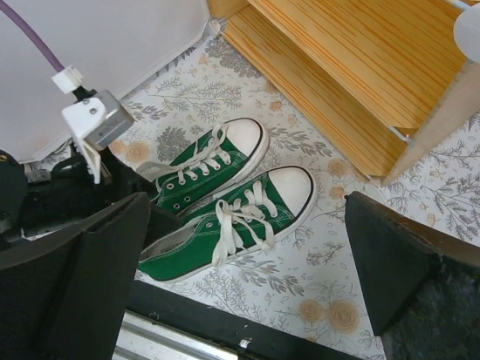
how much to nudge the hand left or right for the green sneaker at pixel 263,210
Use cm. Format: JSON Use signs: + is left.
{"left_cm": -2.0}

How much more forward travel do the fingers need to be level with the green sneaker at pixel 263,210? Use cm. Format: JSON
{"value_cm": 15.3}

